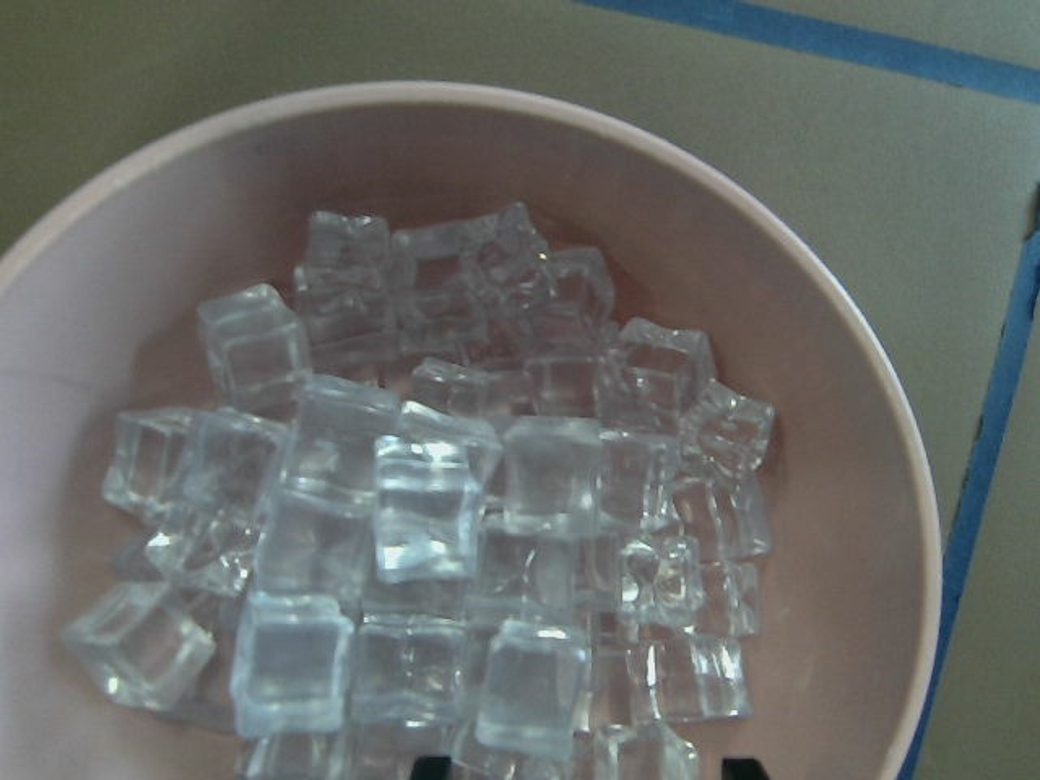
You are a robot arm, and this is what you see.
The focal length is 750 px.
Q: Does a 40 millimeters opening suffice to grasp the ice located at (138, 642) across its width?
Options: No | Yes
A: Yes
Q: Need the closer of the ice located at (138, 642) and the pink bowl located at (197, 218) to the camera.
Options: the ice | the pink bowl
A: the pink bowl
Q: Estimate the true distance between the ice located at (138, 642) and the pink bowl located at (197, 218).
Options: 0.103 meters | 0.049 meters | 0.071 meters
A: 0.103 meters
